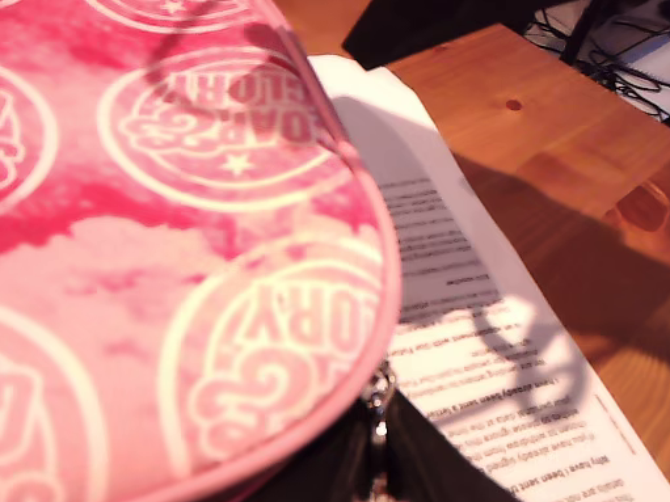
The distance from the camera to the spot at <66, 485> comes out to 3.2 in.
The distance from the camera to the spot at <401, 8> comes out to 5.9 in.
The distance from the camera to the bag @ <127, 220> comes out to 4.1 in.
